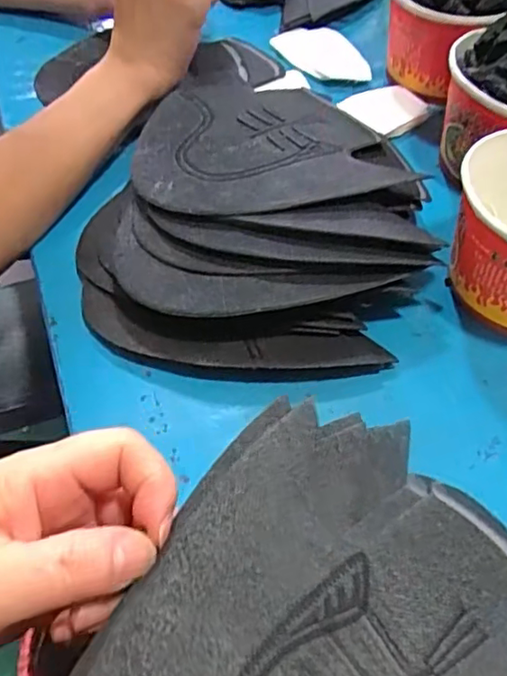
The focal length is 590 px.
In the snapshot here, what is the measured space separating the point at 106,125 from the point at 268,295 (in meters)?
0.202

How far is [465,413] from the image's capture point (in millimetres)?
341

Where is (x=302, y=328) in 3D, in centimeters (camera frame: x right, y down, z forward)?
(3.0, -0.5, 35.4)

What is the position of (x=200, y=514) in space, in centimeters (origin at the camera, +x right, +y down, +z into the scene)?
(-1.9, 6.5, 22.0)

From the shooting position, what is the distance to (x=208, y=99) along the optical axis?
1.441ft

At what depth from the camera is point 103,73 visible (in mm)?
454

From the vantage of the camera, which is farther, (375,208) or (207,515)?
(375,208)

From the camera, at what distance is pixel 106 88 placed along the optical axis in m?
0.445

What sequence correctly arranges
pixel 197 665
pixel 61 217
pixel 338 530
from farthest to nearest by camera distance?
pixel 61 217 > pixel 338 530 > pixel 197 665

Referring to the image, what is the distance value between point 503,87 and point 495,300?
0.512ft

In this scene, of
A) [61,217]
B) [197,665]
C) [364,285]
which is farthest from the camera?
[61,217]

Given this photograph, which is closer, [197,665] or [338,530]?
[197,665]

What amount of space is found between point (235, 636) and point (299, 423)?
0.081 metres

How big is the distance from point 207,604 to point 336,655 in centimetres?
4.7

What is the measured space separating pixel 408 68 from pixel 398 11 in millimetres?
49

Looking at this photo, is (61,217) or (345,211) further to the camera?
(61,217)

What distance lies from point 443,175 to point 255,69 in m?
0.210

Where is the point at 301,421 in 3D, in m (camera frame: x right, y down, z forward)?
(0.020, 0.034, 0.239)

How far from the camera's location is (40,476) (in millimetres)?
212

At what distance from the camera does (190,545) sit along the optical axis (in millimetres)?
215

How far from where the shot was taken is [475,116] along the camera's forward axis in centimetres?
41.6

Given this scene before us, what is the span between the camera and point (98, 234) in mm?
406

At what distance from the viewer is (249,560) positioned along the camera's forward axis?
0.212 m
